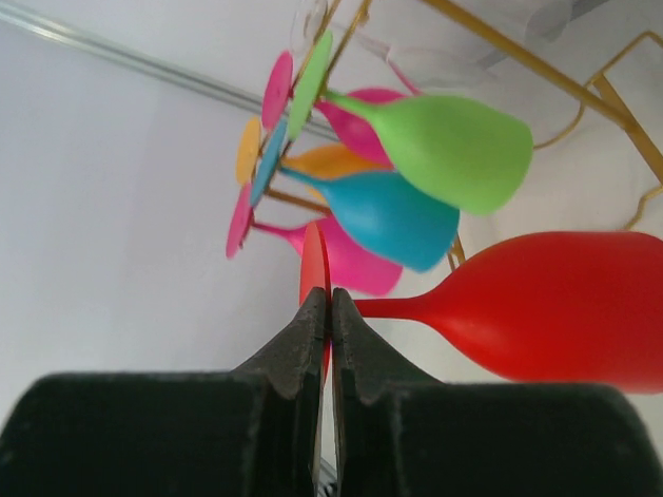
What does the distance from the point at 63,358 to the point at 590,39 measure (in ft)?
3.170

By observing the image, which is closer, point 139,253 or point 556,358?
point 556,358

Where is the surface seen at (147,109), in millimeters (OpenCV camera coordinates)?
(-378, -285, 839)

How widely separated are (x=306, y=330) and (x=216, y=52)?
0.802m

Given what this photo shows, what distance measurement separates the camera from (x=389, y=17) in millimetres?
613

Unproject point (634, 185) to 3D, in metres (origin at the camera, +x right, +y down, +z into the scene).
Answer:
(0.305, -0.064, 0.409)

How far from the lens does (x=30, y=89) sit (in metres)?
0.749

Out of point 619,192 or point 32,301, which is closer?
point 619,192

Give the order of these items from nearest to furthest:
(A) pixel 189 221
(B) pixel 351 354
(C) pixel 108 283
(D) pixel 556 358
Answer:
(B) pixel 351 354 < (D) pixel 556 358 < (C) pixel 108 283 < (A) pixel 189 221

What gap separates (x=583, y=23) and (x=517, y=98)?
11.0 cm

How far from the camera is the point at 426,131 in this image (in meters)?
0.289

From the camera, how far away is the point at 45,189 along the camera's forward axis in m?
0.755

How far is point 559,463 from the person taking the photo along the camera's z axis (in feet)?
0.098

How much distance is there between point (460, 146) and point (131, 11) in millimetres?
670

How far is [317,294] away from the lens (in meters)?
0.131

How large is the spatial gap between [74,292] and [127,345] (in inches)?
5.52

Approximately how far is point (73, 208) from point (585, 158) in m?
0.838

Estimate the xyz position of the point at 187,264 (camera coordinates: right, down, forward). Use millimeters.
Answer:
(-304, 33, 866)

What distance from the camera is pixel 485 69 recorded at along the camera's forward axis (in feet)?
2.106

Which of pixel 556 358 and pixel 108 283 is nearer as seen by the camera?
pixel 556 358

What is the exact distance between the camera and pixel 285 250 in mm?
968

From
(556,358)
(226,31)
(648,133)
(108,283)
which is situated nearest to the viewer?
(556,358)

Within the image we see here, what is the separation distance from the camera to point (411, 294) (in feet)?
2.274
